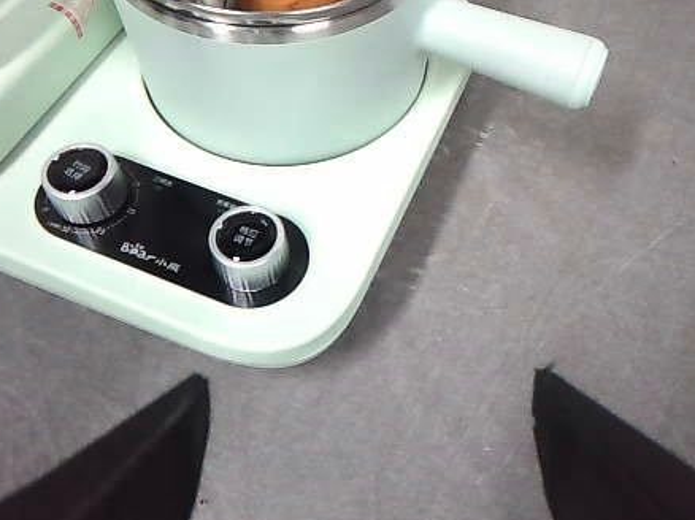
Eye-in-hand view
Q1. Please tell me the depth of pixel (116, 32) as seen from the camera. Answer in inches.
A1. 15.4in

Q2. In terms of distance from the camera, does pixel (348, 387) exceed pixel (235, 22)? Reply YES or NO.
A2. YES

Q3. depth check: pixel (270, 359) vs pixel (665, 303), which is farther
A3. pixel (665, 303)

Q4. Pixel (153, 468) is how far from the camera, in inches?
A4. 3.9in

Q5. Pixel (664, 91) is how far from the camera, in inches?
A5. 17.7in

